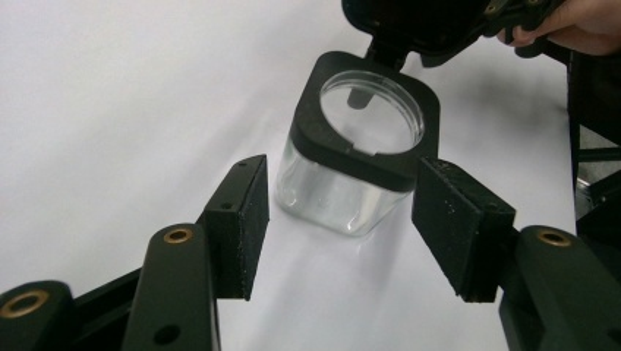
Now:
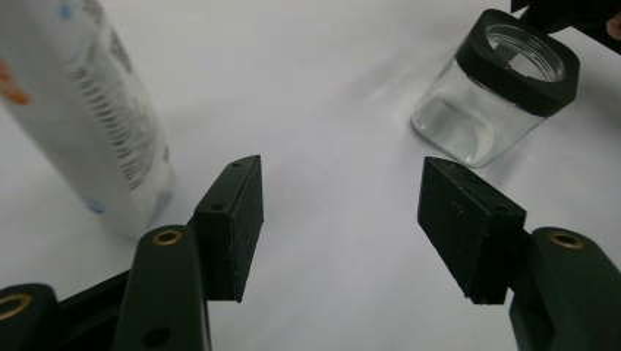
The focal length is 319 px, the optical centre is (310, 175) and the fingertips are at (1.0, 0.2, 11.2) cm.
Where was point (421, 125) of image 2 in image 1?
[290, 201]
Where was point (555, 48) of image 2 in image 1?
[410, 90]
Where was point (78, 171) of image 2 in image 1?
out of view
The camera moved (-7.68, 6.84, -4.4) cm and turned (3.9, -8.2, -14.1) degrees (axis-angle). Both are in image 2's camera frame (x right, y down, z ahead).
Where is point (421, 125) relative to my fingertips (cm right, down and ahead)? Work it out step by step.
Same point in image 1: (290, 201)
Lens distortion: small
Corrected for the turn = (290, 201) rotated by (-3.9, 8.2, 14.1) degrees = (327, 223)
Shift in y = 223 − 125 = 98 px
Pixels from centre = 223 − 175 = 48 px
Depth = (focal length × move down − pixels from centre × move ahead) / shift = (319 × 6.84 − 48 × (-4.4)) / 98 = (2181.96 − (-211.2)) / 98 = 2393.16 / 98 = 24.4 cm
Right of the camera = (x − centre x) × depth / focal length = (421 − 310) × 24.4 / 319 = 8.5 cm
Down from the camera = (y − centre y) × depth / focal length = (125 − 175) × 24.4 / 319 = -3.8 cm
From the fingertips = (right, down, depth) − fingertips = (8.5, -3.8, 24.4) − (1.0, 0.2, 11.2) = (7.5, -4.0, 13.2) cm
Between the fingers? no
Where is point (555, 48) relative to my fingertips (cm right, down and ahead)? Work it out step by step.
Same point in image 1: (410, 90)
Lens distortion: small
Corrected for the turn = (410, 90) rotated by (-3.9, 8.2, 14.1) degrees = (477, 142)
Shift in y = 142 − 48 = 94 px
Pixels from centre = 142 − 175 = -33 px
Depth = (focal length × move down − pixels from centre × move ahead) / shift = (319 × 6.84 − (-33) × (-4.4)) / 94 = (2181.96 − 145.2) / 94 = 2036.76 / 94 = 21.7 cm
Right of the camera ≈ 16.9 cm
Down from the camera ≈ -8.7 cm
From the fingertips = (right, down, depth) − fingertips = (16.9, -8.7, 21.7) − (1.0, 0.2, 11.2) = (15.9, -8.9, 10.5) cm
Between the fingers? no
